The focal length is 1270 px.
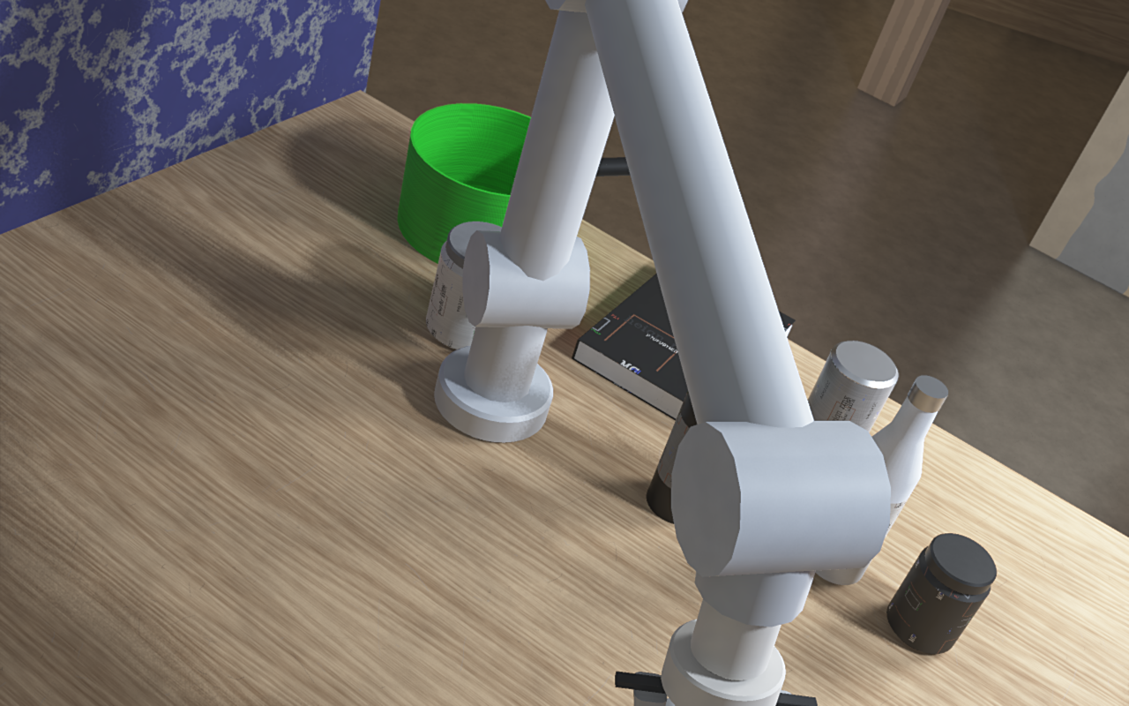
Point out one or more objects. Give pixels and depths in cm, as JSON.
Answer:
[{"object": "can", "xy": [853, 385], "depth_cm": 130.7}]

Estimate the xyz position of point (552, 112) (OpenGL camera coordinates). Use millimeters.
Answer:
(-10, 200, -1058)

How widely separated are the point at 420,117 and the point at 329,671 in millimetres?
709

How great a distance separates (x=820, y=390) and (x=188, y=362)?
2.123 ft

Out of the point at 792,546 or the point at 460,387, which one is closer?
the point at 792,546

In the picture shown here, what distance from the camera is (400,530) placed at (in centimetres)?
114.1

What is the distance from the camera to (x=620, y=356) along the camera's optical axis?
4.490 ft

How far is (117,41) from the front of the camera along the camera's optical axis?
4.317ft

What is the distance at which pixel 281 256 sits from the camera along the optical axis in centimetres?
140.7

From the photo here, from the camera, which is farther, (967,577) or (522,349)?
(522,349)

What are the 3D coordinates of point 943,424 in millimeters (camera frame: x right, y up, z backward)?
(772, -145, -2590)

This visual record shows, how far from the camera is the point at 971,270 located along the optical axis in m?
3.109

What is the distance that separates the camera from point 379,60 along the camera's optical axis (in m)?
3.200

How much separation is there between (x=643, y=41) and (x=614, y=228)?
1956 millimetres

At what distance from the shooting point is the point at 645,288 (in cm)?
148.1

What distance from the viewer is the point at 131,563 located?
41.04 inches

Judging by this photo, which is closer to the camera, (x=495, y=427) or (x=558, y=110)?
(x=558, y=110)

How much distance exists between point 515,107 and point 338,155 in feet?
5.385
